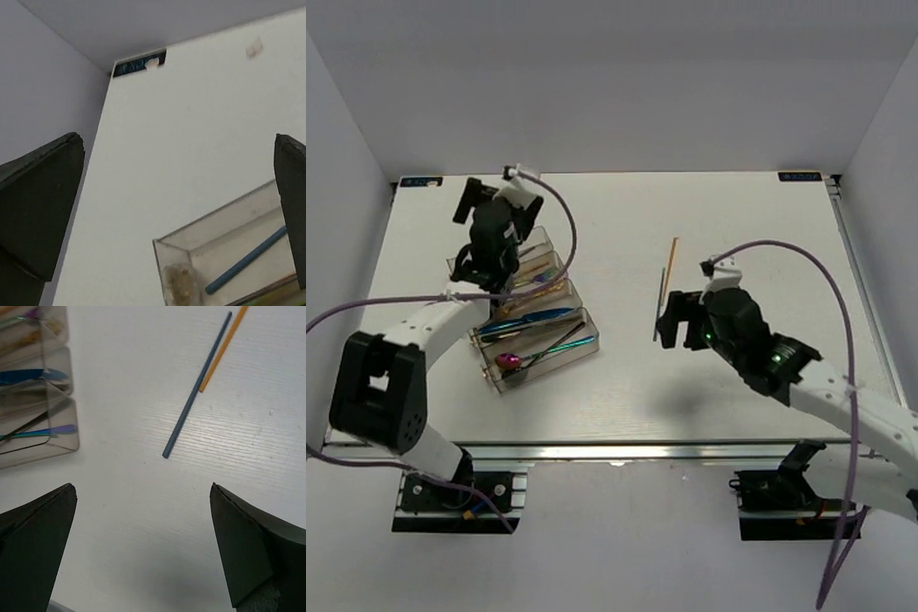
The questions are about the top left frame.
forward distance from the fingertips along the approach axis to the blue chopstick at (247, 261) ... 1.2 centimeters.
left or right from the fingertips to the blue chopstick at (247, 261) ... Right.
